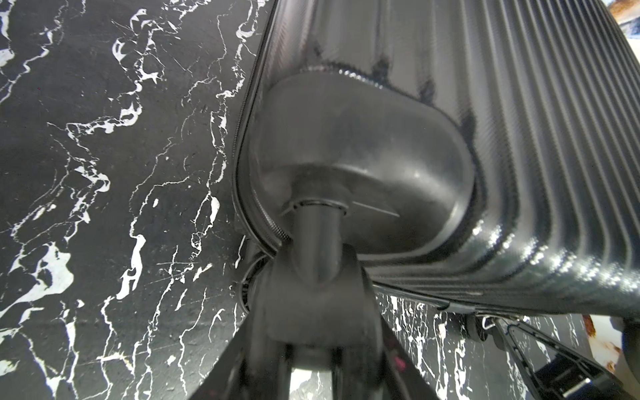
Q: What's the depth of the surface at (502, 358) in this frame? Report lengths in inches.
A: Around 13.9 inches.
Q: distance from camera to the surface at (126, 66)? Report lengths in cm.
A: It's roughly 24.5 centimeters from the lens.
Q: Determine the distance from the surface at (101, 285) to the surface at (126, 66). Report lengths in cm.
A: I get 21.2 centimeters.
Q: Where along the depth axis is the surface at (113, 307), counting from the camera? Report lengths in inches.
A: Estimated at 7.5 inches.
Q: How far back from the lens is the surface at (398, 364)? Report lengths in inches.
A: About 2.5 inches from the camera.
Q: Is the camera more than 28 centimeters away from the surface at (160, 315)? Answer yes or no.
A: No
